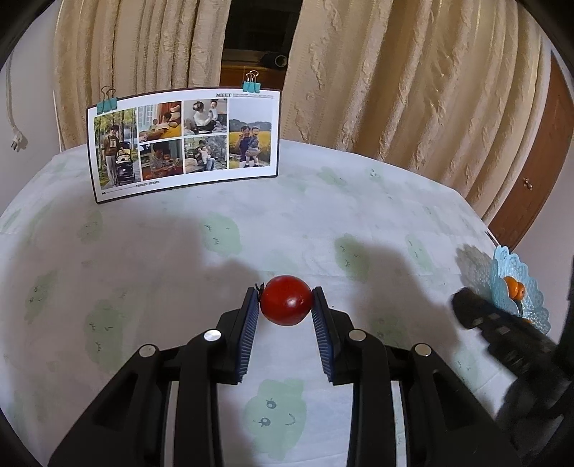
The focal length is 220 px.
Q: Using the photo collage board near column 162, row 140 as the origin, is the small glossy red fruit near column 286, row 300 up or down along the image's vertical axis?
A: Down.
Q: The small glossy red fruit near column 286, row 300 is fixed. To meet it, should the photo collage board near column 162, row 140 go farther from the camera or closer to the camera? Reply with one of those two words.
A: Closer.
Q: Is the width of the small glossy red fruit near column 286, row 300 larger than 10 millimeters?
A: Yes.
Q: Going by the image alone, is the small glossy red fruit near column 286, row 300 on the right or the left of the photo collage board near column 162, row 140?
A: Right.
